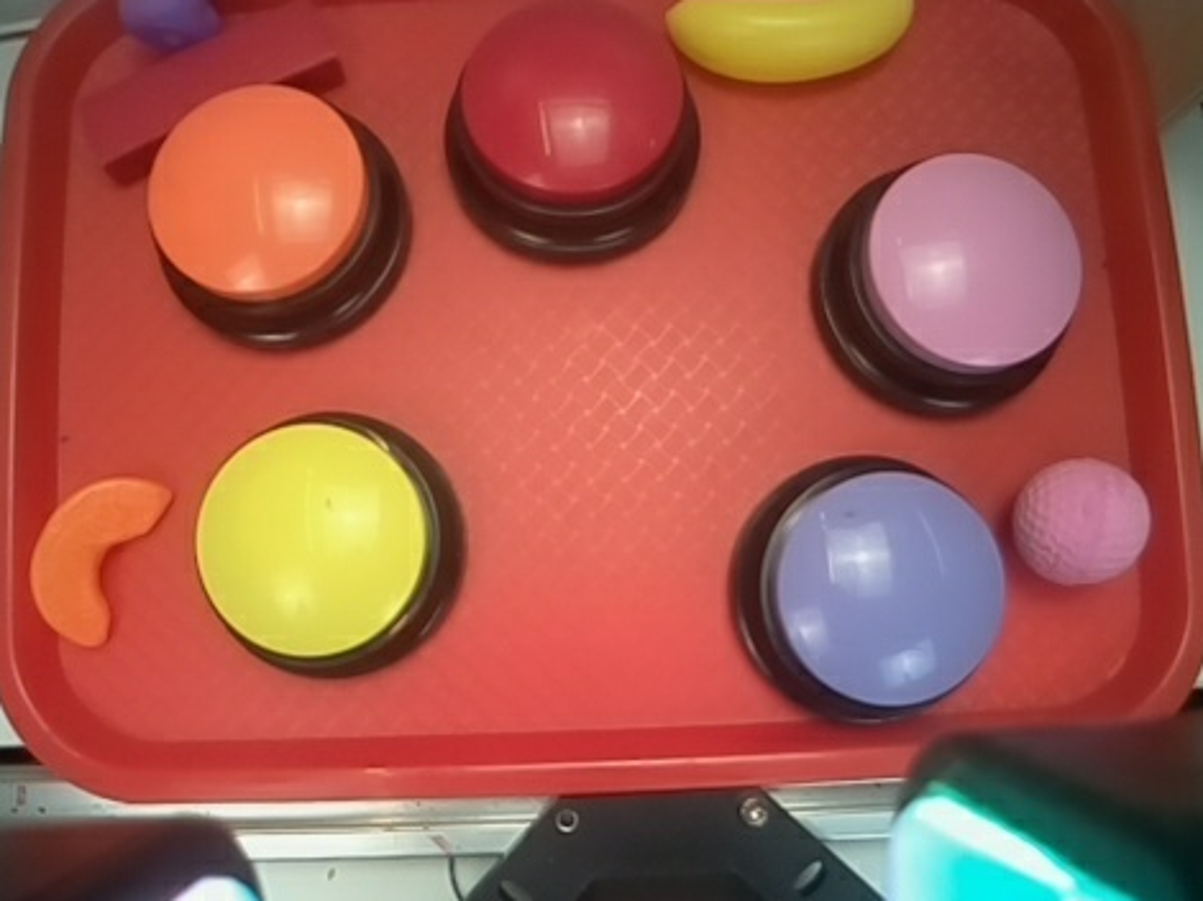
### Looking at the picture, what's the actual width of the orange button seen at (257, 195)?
About 6.9 centimetres, judging by the image.

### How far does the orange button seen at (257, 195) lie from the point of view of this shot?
Depth: 25.3 centimetres.

